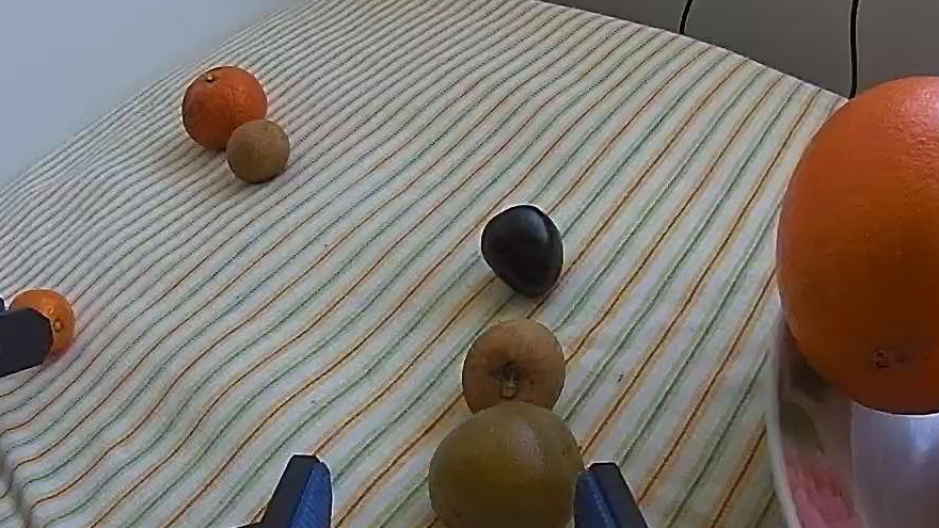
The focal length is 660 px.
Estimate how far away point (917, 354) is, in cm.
9.0
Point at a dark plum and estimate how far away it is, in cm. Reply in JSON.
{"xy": [523, 248], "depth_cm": 18.2}
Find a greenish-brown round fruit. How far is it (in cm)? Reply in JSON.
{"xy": [505, 475], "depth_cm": 12.9}
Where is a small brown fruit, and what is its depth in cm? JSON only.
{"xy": [256, 152], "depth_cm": 24.8}
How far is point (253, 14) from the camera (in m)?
0.383
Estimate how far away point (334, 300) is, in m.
0.206
